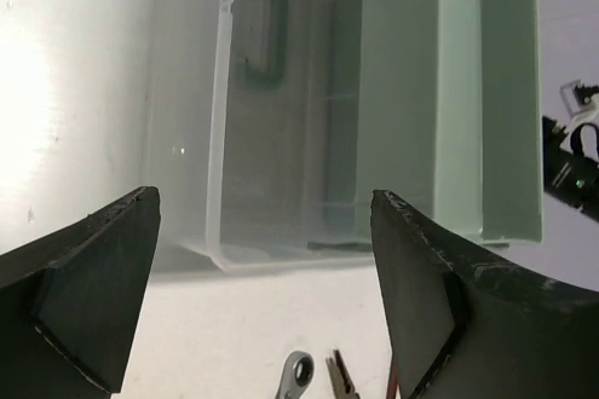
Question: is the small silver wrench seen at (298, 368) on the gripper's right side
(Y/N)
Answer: Y

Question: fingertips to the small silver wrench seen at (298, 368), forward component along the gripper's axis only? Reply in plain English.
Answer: The approach depth from the fingertips to the small silver wrench seen at (298, 368) is about 47 mm.

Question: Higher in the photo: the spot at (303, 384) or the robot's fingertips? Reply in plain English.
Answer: In the photo, the robot's fingertips appear higher than the spot at (303, 384).

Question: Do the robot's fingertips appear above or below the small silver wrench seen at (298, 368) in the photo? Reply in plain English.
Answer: In the photo, the robot's fingertips are above the small silver wrench seen at (298, 368).

